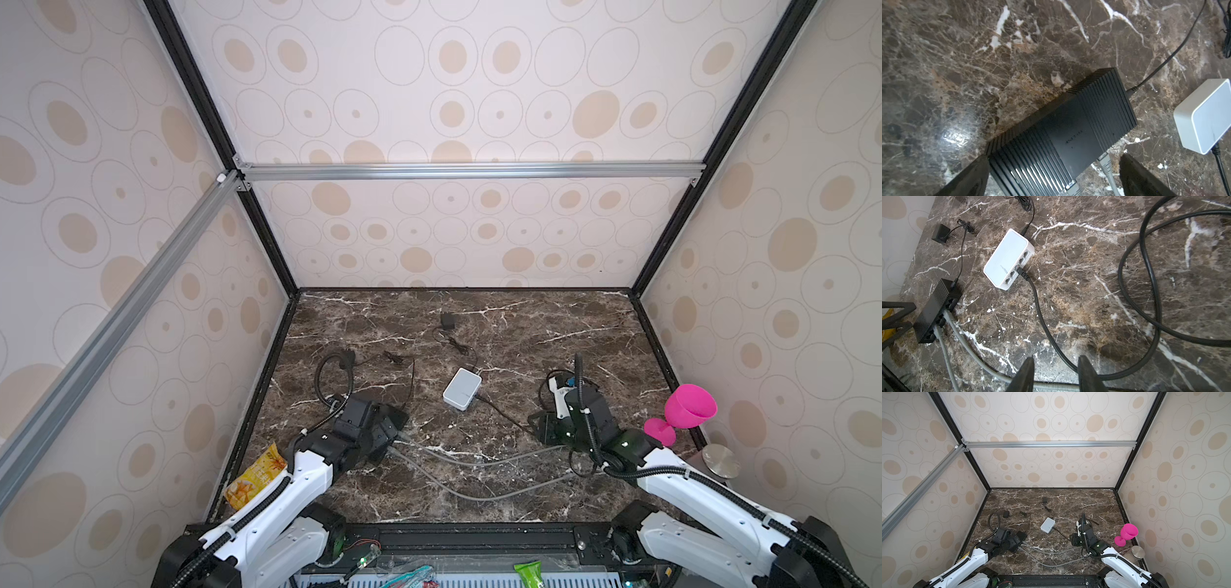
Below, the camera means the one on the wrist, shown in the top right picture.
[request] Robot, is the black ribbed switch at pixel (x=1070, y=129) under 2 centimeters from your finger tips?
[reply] no
